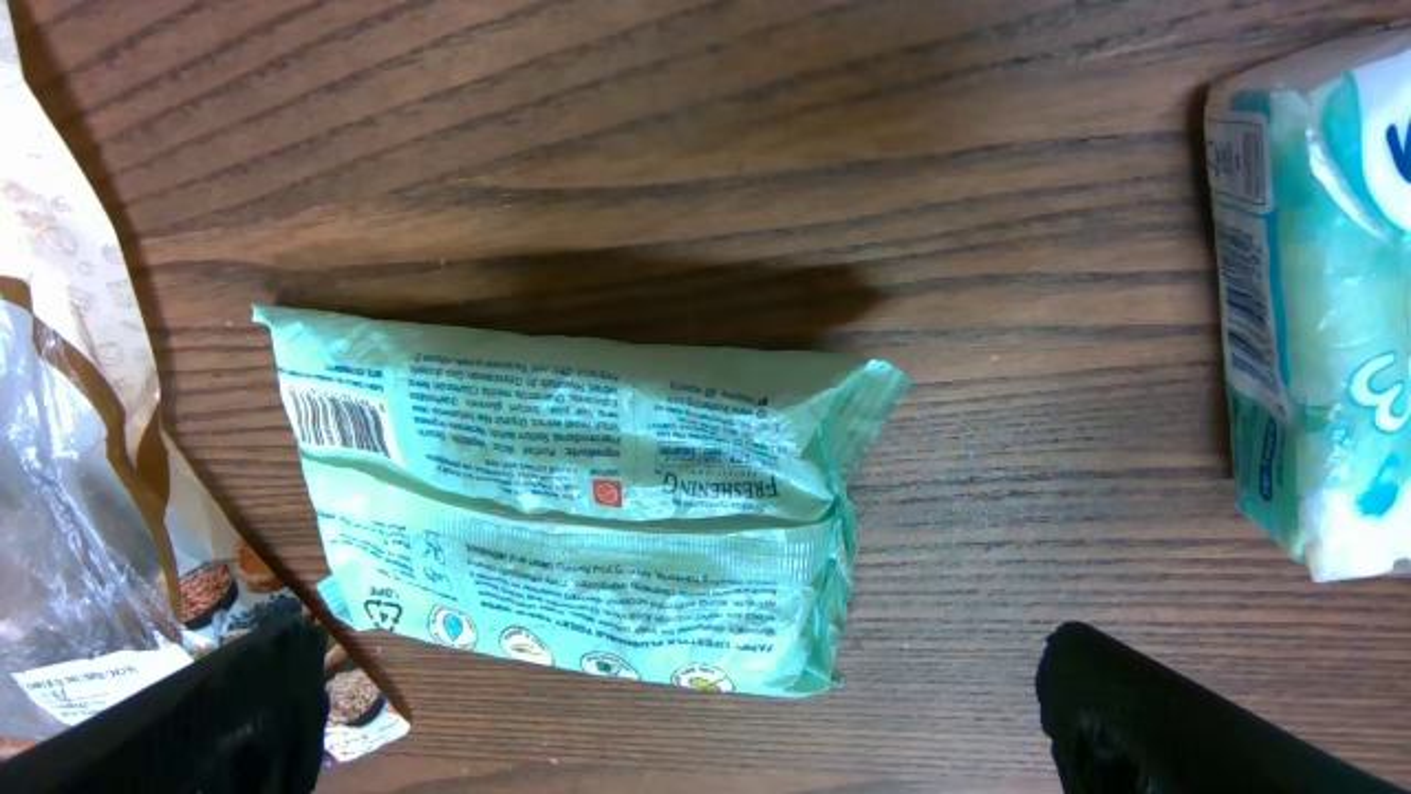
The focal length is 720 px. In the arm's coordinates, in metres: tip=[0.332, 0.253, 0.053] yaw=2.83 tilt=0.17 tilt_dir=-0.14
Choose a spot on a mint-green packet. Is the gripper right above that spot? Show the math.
Mint-green packet: at (585, 499)
Going straight down, the gripper lands at: (733, 505)
Gap right in the image ~ -0.027 m
Gap up in the image ~ -0.002 m
Image right, in the arm's axes = (cos(yaw), sin(yaw)) = (cos(2.83), sin(2.83)) = (-0.952, 0.307)
Image up, in the arm's axes = (-sin(yaw), cos(yaw)) = (-0.307, -0.952)
Move = gap right * image right + gap up * image up = -0.027 * (-0.952, 0.307) + (-0.002) * (-0.307, -0.952) = (0.026, -0.006) m
Target = tip + move = (0.332, 0.253) + (0.026, -0.006) = (0.358, 0.247) m
Distance to move = sqrt(0.026**2 + (-0.006)**2) = 0.027 m
Lined up (within 0.02 m)? 0.027 >= 0.02, so no
